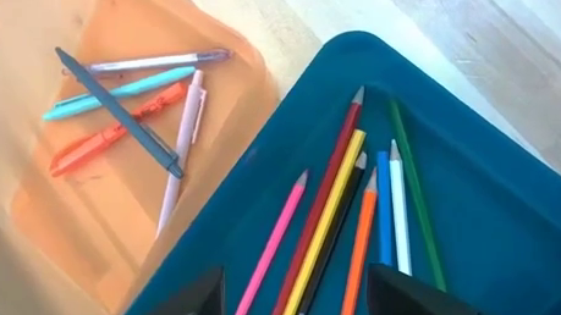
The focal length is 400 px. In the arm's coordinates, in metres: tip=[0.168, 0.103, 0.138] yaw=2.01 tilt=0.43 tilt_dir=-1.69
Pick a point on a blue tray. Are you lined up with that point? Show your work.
Blue tray: at (545, 261)
Spot straight below the gripper: (360, 210)
Offset right in the picture ≈ 0.102 m
Offset up in the picture ≈ -0.025 m
Picture right, in the arm's axes = (cos(yaw), sin(yaw)) = (cos(2.01), sin(2.01)) = (-0.425, 0.905)
Picture up, in the arm's axes = (-sin(yaw), cos(yaw)) = (-0.905, -0.425)
Move = offset right × picture right + offset up × picture up = 0.102 × (-0.425, 0.905) + (-0.025) × (-0.905, -0.425) = (-0.021, 0.103) m
Target = tip + move = (0.168, 0.103) + (-0.021, 0.103) = (0.147, 0.206) m
Length of the move = √((-0.021)² + 0.103²) = 0.105 m
Lined up (within 0.02 m)? 0.105 ≥ 0.02, so no
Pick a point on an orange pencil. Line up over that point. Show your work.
Orange pencil: at (369, 197)
Spot straight below the gripper: (360, 210)
Offset right in the picture ≈ 0.006 m
Offset up in the picture ≈ 0.008 m
Picture right, in the arm's axes = (cos(yaw), sin(yaw)) = (cos(2.01), sin(2.01)) = (-0.425, 0.905)
Picture up, in the arm's axes = (-sin(yaw), cos(yaw)) = (-0.905, -0.425)
Move = offset right × picture right + offset up × picture up = 0.006 × (-0.425, 0.905) + 0.008 × (-0.905, -0.425) = (-0.010, 0.002) m
Target = tip + move = (0.168, 0.103) + (-0.010, 0.002) = (0.158, 0.105) m
Length of the move = √((-0.010)² + 0.002²) = 0.010 m
Lined up before moving (within 0.02 m)? 0.010 < 0.02, so yes
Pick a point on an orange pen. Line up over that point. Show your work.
Orange pen: at (87, 147)
Spot straight below the gripper: (360, 210)
Offset right in the picture ≈ -0.213 m
Offset up in the picture ≈ 0.040 m
Picture right, in the arm's axes = (cos(yaw), sin(yaw)) = (cos(2.01), sin(2.01)) = (-0.425, 0.905)
Picture up, in the arm's axes = (-sin(yaw), cos(yaw)) = (-0.905, -0.425)
Move = offset right × picture right + offset up × picture up = -0.213 × (-0.425, 0.905) + 0.040 × (-0.905, -0.425) = (0.054, -0.210) m
Target = tip + move = (0.168, 0.103) + (0.054, -0.210) = (0.222, -0.107) m
Length of the move = √(0.054² + (-0.210)²) = 0.217 m
Lined up before moving (within 0.02 m)? 0.217 ≥ 0.02, so no
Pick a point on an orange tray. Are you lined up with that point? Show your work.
Orange tray: at (40, 237)
Spot straight below the gripper: (360, 210)
Offset right in the picture ≈ -0.276 m
Offset up in the picture ≈ -0.040 m
Picture right, in the arm's axes = (cos(yaw), sin(yaw)) = (cos(2.01), sin(2.01)) = (-0.425, 0.905)
Picture up, in the arm's axes = (-sin(yaw), cos(yaw)) = (-0.905, -0.425)
Move = offset right × picture right + offset up × picture up = -0.276 × (-0.425, 0.905) + (-0.040) × (-0.905, -0.425) = (0.153, -0.233) m
Target = tip + move = (0.168, 0.103) + (0.153, -0.233) = (0.321, -0.130) m
Length of the move = √(0.153² + (-0.233)²) = 0.279 m
Lined up (within 0.02 m)? 0.279 ≥ 0.02, so no
